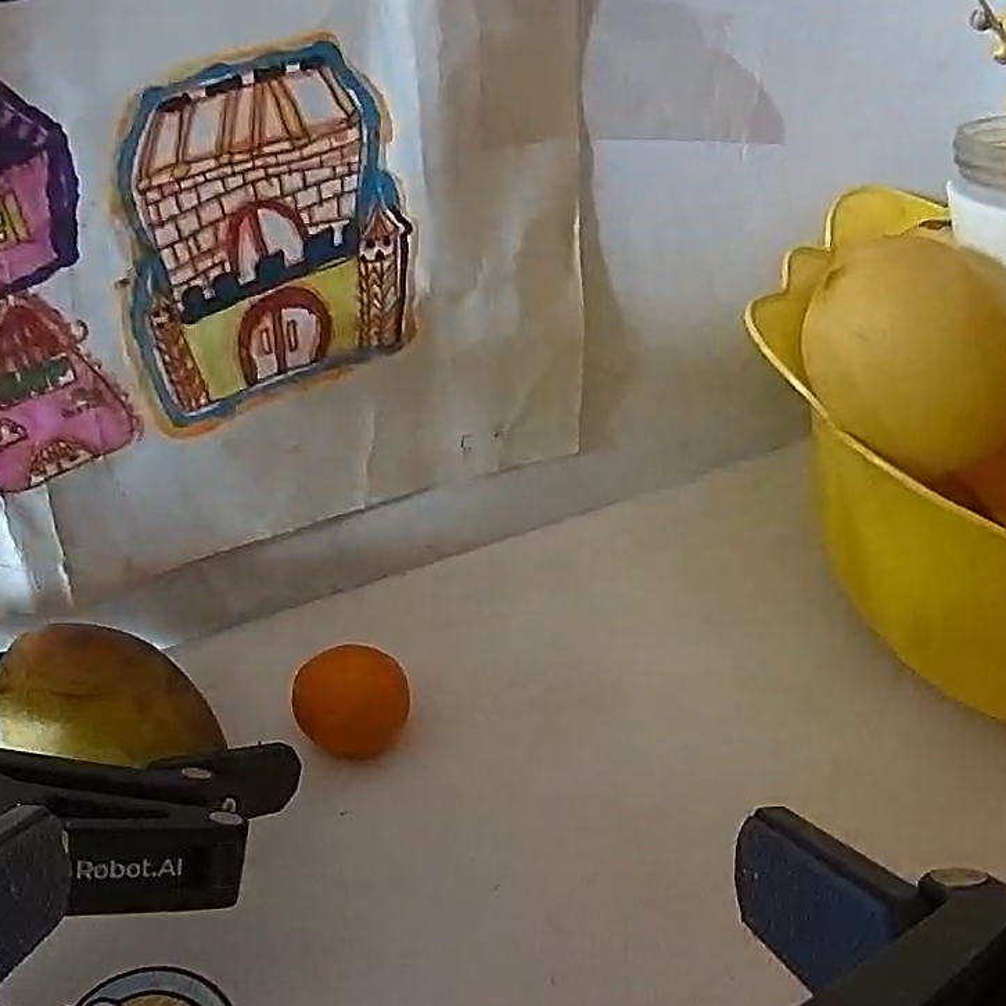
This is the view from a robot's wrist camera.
Does the orange near <348, 701> measure less than 0.017m in width? (yes/no)
=> No.
Tell me the move, in the camera's own directions (left/right, up/down, forward/back), that brings the mango near <104, 694> to where the orange near <348, 701> is. I need it in metres. Count left and up and forward as positive.
=> -0.064, -0.004, +0.021
